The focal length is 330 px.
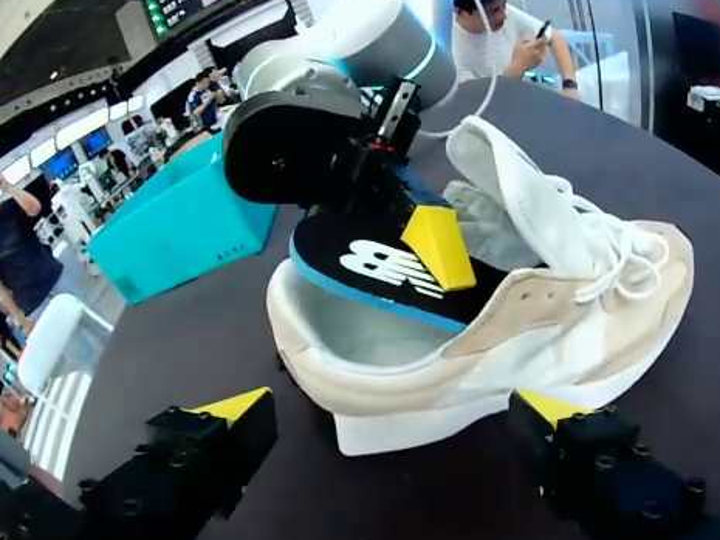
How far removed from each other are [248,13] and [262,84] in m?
6.62

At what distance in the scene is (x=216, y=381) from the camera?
0.28 meters

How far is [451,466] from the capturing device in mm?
164

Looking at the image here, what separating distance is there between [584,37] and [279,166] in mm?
2645

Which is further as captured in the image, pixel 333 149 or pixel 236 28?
pixel 236 28

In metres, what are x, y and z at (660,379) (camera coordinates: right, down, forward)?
(0.194, 0.074, 0.137)

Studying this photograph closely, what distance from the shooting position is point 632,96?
3.825 ft

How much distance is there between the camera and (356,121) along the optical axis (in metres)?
0.18

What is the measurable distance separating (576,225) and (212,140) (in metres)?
0.74

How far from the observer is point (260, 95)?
17.0 cm

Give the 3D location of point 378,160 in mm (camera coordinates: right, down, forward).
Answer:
(10, -61, 176)

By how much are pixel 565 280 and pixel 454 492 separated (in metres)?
0.13

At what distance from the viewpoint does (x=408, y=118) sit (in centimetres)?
17.5

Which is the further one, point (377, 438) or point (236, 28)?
point (236, 28)

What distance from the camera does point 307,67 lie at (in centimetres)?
22.9

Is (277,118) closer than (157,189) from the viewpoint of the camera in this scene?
Yes

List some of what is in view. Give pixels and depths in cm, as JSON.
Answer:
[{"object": "shoe", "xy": [519, 331], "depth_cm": 12.4}]

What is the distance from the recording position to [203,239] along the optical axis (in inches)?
16.29
